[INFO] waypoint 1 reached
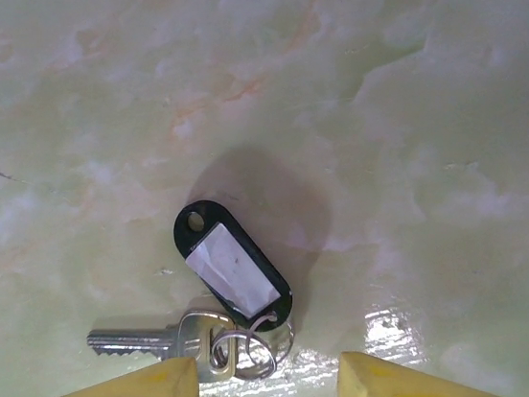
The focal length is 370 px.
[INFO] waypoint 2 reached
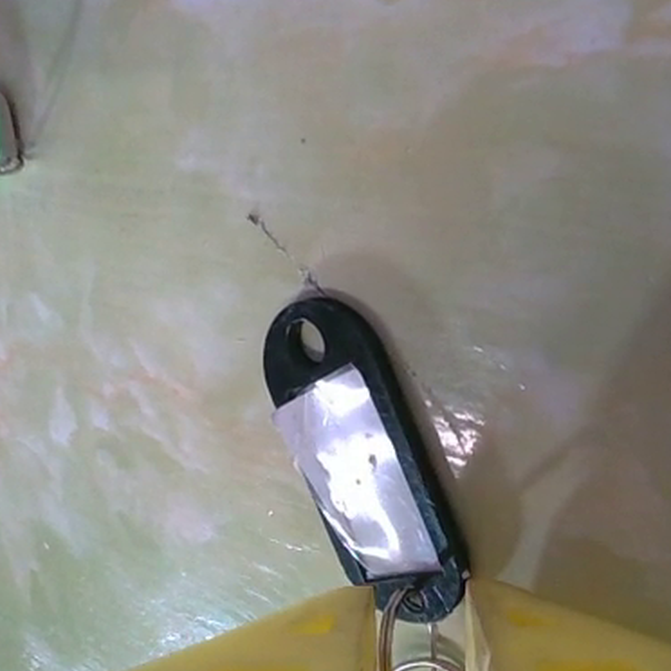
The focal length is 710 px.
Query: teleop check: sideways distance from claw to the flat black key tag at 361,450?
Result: 8 millimeters left
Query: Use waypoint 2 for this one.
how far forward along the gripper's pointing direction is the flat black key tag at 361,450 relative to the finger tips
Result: 13 millimeters
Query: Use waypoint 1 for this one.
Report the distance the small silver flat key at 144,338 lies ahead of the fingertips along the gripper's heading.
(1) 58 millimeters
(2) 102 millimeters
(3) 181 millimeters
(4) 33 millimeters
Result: 4
